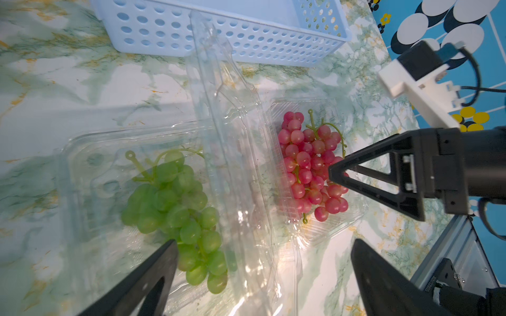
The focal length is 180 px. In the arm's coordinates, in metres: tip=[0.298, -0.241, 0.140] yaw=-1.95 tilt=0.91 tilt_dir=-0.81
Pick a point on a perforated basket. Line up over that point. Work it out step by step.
Perforated basket: pixel (278, 32)
Spot straight below the gripper: (216, 233)
Offset right in the image ≈ 0.050 m
Offset up in the image ≈ 0.225 m
Image right, in the arm's axes = (cos(yaw), sin(yaw)) = (cos(-1.95), sin(-1.95)) = (-0.370, -0.929)
Image up, in the arm's axes = (-sin(yaw), cos(yaw)) = (0.929, -0.370)
Move = offset right × image right + offset up × image up = 0.050 × (-0.370, -0.929) + 0.225 × (0.929, -0.370) = (0.191, -0.130) m
Goal = tip + move = (0.298, -0.241) + (0.191, -0.130) = (0.489, -0.371) m
Length of the move = √(0.191² + (-0.130)²) = 0.231 m
Lined up already (within 0.02 m)? 0.231 ≥ 0.02, so no
